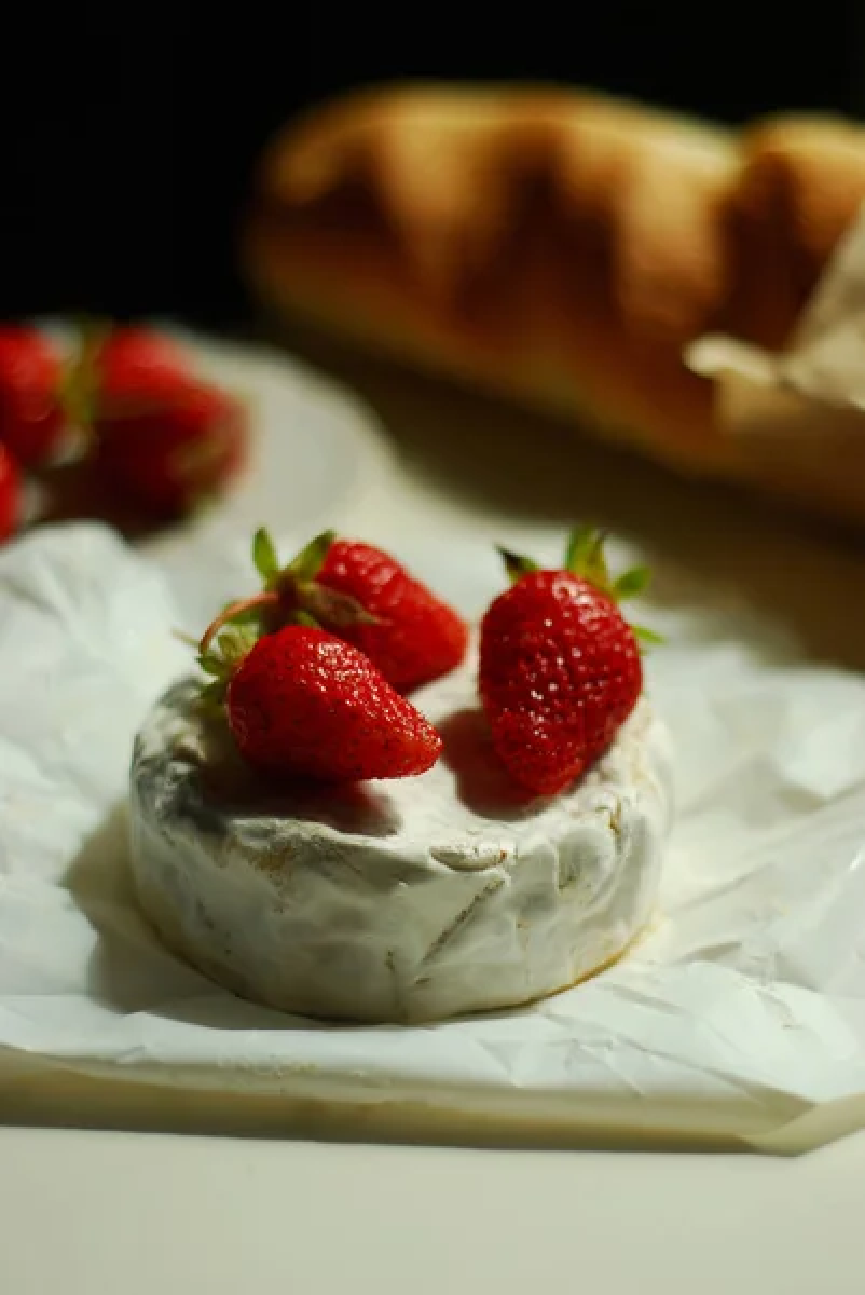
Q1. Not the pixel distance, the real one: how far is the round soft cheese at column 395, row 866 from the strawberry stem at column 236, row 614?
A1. Around 67 mm.

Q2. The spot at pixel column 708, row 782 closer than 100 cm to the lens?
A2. Yep.

